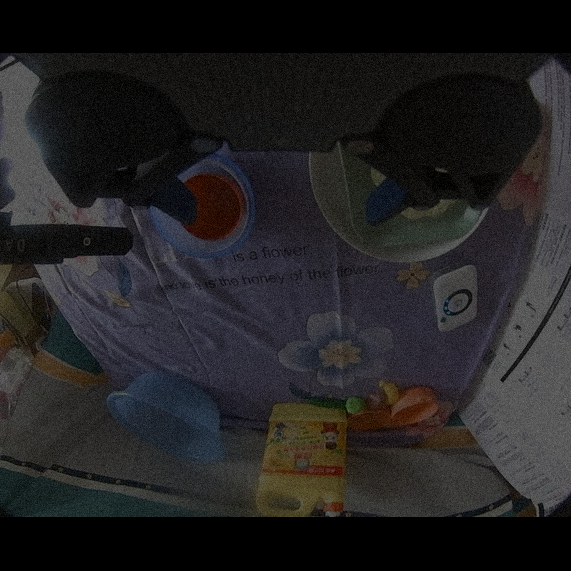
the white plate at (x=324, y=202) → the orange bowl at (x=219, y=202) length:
9.4 cm
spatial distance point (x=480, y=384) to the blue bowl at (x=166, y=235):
60.6 cm
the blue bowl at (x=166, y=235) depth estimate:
23.9 cm
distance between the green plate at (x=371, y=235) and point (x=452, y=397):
41.0 cm
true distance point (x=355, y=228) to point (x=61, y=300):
54.8 cm
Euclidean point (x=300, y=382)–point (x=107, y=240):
38.4 cm
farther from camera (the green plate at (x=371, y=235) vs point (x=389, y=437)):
point (x=389, y=437)
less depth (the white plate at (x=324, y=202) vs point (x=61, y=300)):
the white plate at (x=324, y=202)
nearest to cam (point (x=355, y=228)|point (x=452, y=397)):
point (x=355, y=228)
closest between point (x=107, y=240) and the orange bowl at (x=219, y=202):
point (x=107, y=240)
